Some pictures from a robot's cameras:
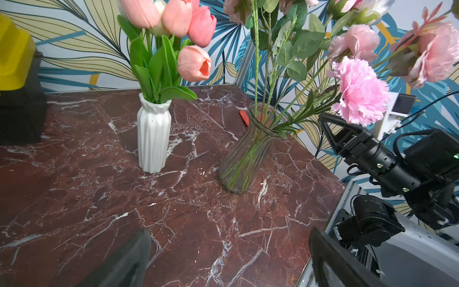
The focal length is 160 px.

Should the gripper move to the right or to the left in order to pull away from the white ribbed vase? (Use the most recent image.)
right
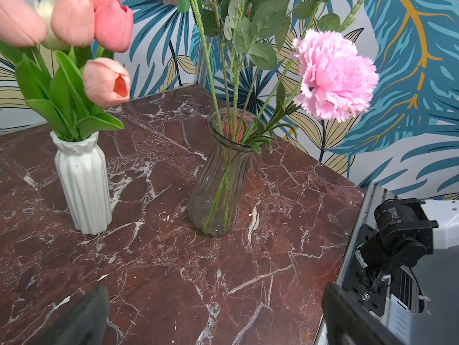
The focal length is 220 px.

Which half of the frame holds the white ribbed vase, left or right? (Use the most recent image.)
left
